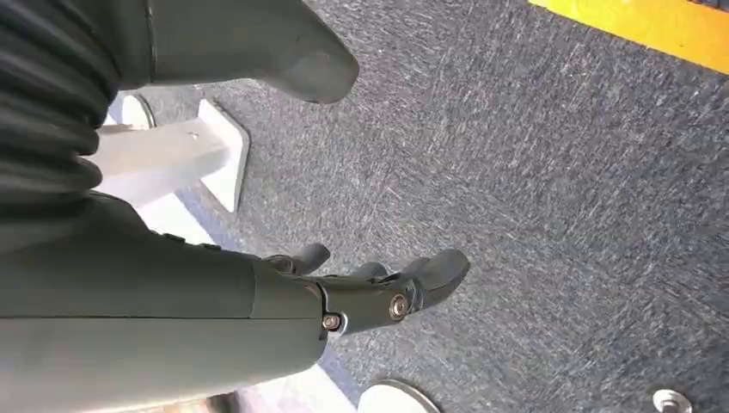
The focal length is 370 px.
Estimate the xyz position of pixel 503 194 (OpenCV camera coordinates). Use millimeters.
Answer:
(222, -24, 598)

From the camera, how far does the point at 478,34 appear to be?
55.5cm

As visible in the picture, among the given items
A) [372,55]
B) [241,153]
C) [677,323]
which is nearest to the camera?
[677,323]

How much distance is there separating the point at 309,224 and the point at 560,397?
0.622m

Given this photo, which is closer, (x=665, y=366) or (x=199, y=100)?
(x=665, y=366)

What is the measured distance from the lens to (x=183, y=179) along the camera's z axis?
0.912 meters

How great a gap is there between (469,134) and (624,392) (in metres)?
0.464

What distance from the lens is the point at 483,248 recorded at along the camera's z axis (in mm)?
645

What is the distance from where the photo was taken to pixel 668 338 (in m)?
0.508

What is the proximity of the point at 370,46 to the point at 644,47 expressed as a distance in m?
0.416

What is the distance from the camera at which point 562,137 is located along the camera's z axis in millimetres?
521

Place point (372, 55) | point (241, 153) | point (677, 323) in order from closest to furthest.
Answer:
point (677, 323), point (372, 55), point (241, 153)

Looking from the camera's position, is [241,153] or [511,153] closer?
[511,153]

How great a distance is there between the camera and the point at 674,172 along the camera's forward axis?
0.455m

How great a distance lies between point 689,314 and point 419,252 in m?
0.409

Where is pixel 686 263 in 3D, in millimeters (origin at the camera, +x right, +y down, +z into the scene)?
(411, 70, 472)

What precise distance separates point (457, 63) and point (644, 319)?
46.4 cm

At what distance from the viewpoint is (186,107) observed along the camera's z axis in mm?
1134

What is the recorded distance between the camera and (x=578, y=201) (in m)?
0.532

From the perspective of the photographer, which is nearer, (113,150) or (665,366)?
(665,366)

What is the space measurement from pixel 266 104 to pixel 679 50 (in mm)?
765

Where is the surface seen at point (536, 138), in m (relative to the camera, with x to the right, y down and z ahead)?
(0.251, -0.103, 0.545)

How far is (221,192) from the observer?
106.4 cm
